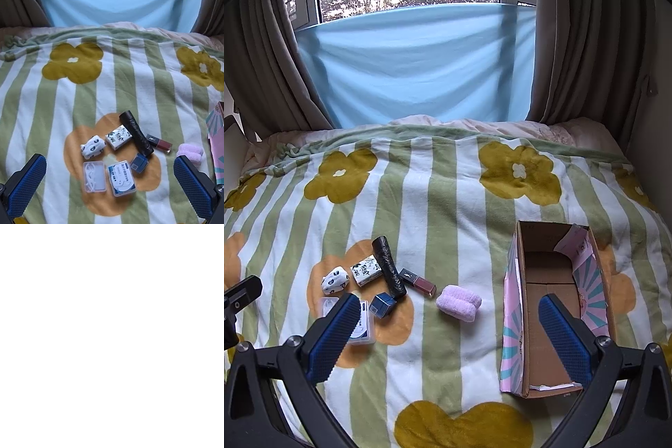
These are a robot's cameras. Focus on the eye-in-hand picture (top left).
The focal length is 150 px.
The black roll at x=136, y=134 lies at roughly 16.8 in from the camera.
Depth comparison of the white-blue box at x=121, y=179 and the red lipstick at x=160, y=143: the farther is the red lipstick.
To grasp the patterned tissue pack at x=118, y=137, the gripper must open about 2.6 in.
